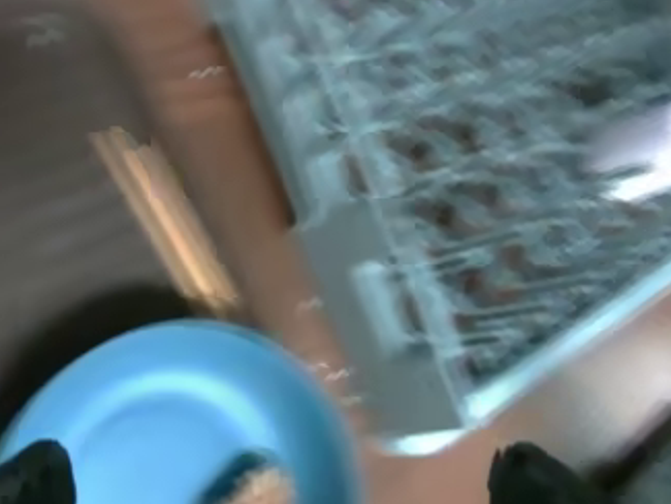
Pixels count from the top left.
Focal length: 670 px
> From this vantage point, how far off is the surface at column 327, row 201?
41.2 cm.
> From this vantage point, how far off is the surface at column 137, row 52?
41.8 cm.
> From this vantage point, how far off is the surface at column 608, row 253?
61.0 cm.
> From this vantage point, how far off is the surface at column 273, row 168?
45.7 cm.
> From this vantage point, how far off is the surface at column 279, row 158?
43.6 cm.
